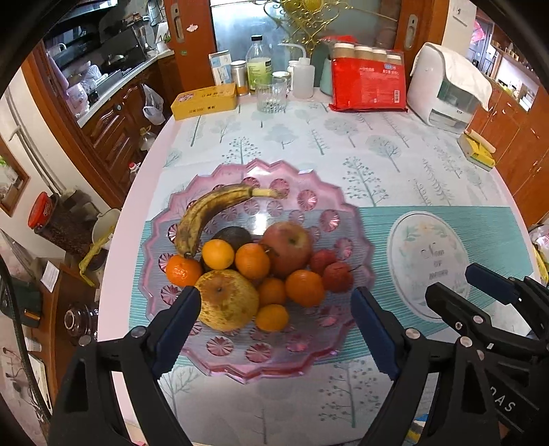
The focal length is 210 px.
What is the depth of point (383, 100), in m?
0.464
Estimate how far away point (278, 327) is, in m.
0.213
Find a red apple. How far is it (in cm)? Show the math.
Location: (288, 247)
Edges: (279, 222), (296, 270)
Span in the image = √((296 - 279)² + (270 - 222)²) = 51 px
True span ≈ 5.9 cm
Distance = focal length · true span / span in the image = 210 · 5.9 / 51 = 24.3 cm
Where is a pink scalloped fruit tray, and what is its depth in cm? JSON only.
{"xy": [302, 191], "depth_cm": 29.0}
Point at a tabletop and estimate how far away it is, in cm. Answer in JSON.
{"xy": [343, 151], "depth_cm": 40.6}
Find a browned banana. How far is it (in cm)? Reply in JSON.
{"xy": [205, 213], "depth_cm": 25.1}
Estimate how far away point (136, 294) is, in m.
0.268
